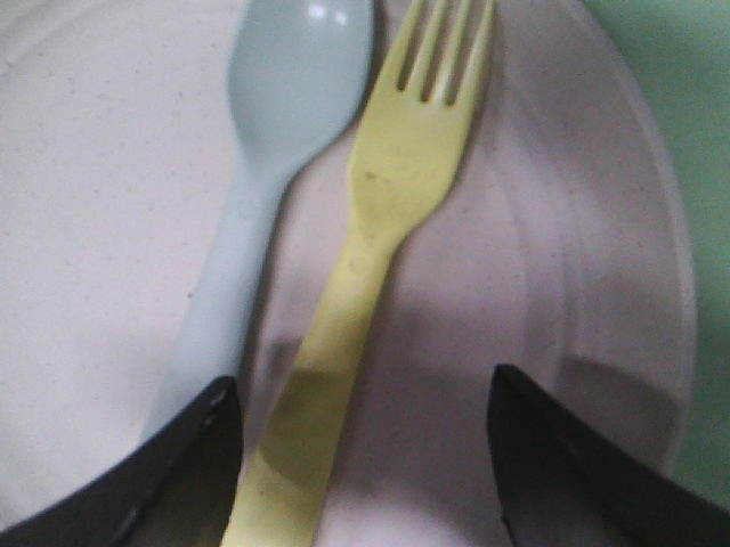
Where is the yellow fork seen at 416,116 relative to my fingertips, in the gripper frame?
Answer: 0.9 cm to the right, 5.7 cm up, 2.9 cm forward.
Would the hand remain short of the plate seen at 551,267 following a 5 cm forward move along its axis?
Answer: No.
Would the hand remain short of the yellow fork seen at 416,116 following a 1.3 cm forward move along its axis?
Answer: Yes.
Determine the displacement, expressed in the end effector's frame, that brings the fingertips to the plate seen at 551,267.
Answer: 4.2 cm to the right, 2.3 cm up, 2.6 cm forward.
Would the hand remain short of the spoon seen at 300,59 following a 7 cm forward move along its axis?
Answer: No.
